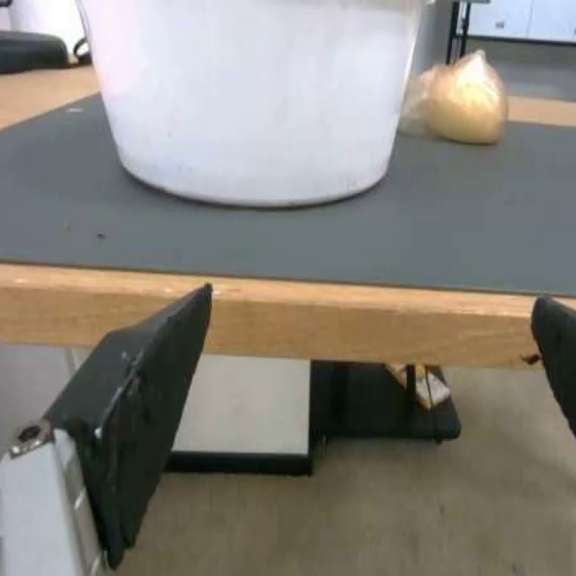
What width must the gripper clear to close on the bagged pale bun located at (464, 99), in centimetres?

8.3

